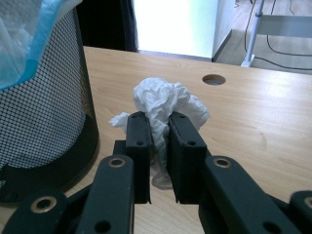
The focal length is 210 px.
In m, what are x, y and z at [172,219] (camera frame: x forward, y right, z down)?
(0.241, 0.018, 0.116)

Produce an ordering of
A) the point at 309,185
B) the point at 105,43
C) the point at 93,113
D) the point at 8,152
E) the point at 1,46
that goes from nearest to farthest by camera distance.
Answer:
the point at 1,46 → the point at 8,152 → the point at 309,185 → the point at 93,113 → the point at 105,43

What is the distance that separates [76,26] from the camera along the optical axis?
24.5cm

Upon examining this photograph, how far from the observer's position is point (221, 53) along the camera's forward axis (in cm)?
201.1

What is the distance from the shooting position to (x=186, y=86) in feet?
1.524

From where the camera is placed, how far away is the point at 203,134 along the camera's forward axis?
0.346m

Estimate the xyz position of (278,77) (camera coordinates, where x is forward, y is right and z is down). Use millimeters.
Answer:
(473, 260, -84)

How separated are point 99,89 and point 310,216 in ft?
1.517

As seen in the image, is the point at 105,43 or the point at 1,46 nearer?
the point at 1,46

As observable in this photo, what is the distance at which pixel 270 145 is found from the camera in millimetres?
321

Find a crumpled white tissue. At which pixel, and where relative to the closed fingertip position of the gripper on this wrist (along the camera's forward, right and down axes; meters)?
[168,104], offset (-0.007, 0.007, -0.012)

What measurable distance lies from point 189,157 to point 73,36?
225 millimetres

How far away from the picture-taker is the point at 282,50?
1975mm

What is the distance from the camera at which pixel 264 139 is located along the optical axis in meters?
0.331

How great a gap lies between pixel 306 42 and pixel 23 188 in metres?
2.515

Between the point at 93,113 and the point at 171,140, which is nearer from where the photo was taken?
the point at 171,140

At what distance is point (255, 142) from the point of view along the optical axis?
0.327 metres

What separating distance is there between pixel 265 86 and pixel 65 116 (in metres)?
0.389
